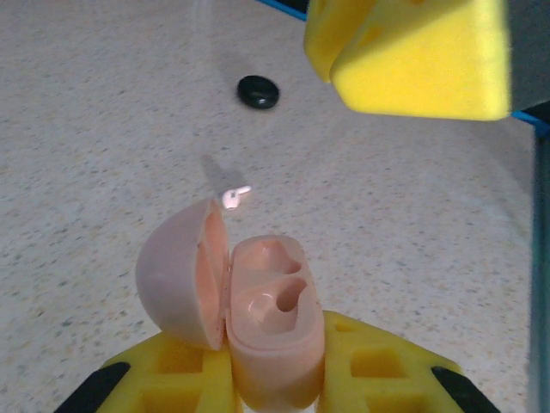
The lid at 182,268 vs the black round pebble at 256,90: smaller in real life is the lid.
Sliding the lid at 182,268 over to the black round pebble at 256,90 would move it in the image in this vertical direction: up.
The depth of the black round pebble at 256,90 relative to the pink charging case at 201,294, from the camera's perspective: farther.
